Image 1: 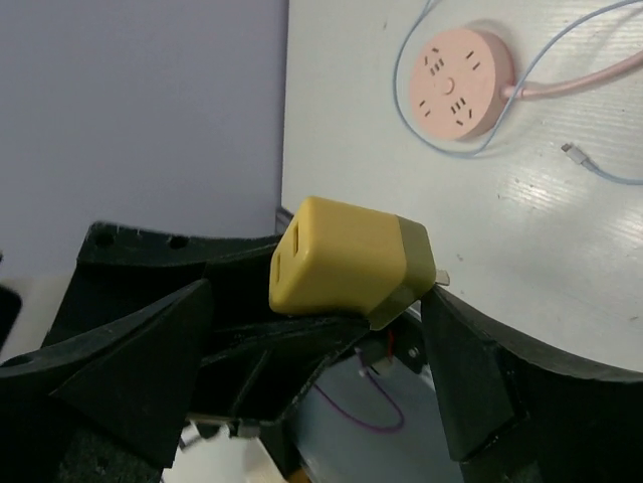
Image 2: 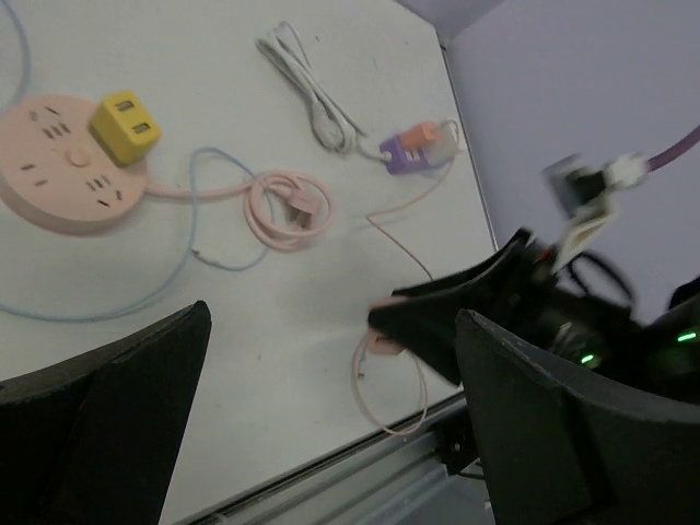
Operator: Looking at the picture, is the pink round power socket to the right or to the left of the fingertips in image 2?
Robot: left
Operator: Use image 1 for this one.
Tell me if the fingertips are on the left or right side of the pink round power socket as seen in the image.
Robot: left
